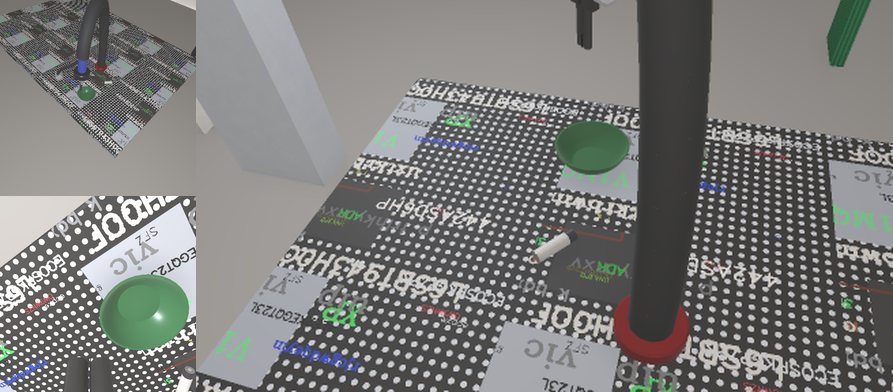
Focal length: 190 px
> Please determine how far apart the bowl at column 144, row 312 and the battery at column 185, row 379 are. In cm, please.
15.1
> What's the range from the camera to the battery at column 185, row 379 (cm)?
33.6
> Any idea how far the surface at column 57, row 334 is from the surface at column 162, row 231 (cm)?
21.6
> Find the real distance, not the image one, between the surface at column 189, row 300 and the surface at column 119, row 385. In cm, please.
20.3
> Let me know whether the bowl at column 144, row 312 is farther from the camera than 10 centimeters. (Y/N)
Y
